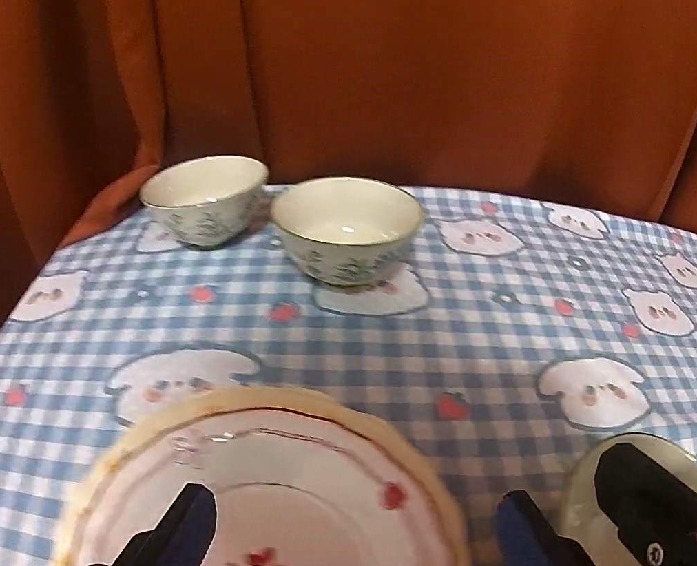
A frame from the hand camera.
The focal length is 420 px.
From the camera's viewpoint, the farther of the spot at [394, 479] and the spot at [443, 551] is the spot at [394, 479].
The spot at [370, 456] sits 19.0 centimeters from the camera.
In this image, the depth of the spot at [557, 101] is roughly 46.0 centimeters.
By my estimate, the spot at [49, 73] is 38.5 centimeters from the camera.
Weighing the spot at [449, 272] against the spot at [91, 456] for camera distance, the nearer is the spot at [91, 456].
